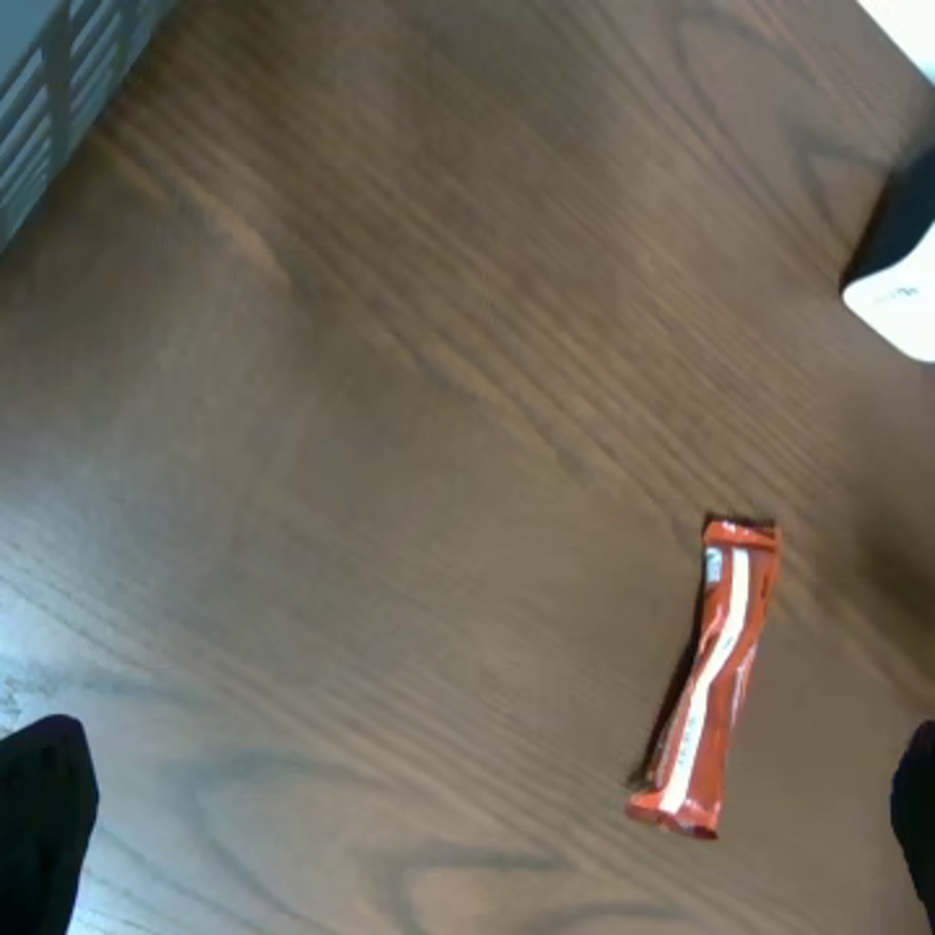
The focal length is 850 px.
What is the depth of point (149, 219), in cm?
36.9
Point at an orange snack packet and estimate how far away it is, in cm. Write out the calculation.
Pixel: (681, 796)
Edge pixels: (670, 827), (741, 524)
Apparent size = sqrt((741 - 670)^2 + (827 - 524)^2) = 311 px
Real size ≈ 17.5 cm
Distance = focal length * real size / apparent size = 850 * 17.5 / 311 = 47.8 cm
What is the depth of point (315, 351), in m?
0.398
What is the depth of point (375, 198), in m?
0.407
